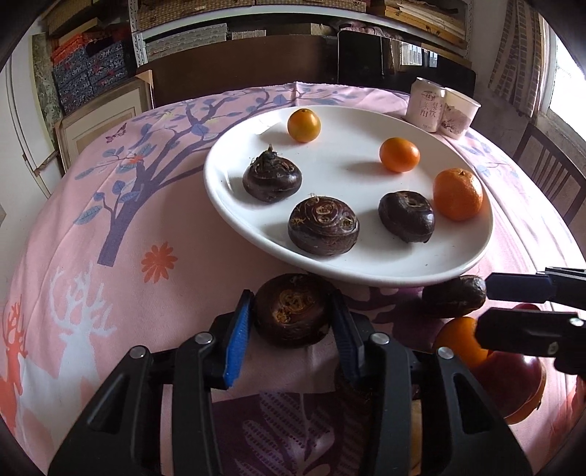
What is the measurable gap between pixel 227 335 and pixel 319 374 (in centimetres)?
5.5

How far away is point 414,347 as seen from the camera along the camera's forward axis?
4.21 inches

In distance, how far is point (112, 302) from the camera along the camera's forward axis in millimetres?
121

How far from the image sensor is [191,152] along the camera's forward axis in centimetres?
23.6

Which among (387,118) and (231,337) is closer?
(231,337)

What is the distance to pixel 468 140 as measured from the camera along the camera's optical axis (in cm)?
29.1

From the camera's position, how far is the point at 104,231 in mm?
162

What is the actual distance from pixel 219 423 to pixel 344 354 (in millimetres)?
75

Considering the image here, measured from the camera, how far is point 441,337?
0.295 ft

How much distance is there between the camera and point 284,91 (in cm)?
36.7

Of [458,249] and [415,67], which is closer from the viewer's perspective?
[458,249]

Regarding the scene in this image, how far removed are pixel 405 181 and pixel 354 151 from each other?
6.6cm

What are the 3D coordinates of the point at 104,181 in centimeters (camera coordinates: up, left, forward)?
(7.8, 24.6, 21.6)

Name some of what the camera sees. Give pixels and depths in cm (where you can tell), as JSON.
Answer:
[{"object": "white oval plate", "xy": [473, 253], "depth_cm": 10.8}, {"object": "pink patterned cloth", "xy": [110, 234], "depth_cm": 16.1}, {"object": "dark water chestnut", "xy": [293, 311]}, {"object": "wooden chair", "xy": [549, 172]}]

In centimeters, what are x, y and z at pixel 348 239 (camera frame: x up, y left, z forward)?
(0.1, -3.3, 12.4)

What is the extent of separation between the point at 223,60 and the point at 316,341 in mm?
1098

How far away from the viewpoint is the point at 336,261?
0.426ft

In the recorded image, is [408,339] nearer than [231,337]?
No
